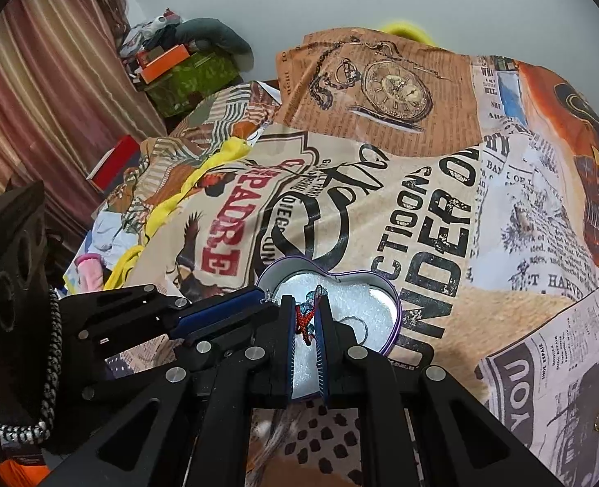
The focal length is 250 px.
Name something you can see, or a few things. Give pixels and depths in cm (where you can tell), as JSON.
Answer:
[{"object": "red cord bracelet", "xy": [304, 322]}, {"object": "heart-shaped purple tin", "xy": [391, 298], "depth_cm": 14.7}, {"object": "silver ring", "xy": [354, 324]}, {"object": "curtain", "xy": [50, 94]}]

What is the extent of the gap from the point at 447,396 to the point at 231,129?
0.858 meters

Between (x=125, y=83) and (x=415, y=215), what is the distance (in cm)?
183.4

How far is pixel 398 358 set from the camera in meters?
0.150

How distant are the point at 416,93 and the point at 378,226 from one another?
0.319 meters

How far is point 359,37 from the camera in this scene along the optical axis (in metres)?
0.372

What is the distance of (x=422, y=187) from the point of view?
200mm

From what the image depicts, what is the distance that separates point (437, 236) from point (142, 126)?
1.806 metres

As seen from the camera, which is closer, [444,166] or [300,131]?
[444,166]

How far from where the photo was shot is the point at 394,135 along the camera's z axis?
0.342 m

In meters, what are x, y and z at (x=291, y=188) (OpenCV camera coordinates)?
(-0.008, -0.056, 0.251)

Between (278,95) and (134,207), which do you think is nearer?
(134,207)

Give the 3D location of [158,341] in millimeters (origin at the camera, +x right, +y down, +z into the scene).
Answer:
(-135, 94, 201)

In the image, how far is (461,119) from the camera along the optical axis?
32.6 centimetres

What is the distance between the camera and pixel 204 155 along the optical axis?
2.486 feet

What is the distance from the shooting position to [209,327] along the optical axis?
0.114 meters

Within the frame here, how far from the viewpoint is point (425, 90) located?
351 mm
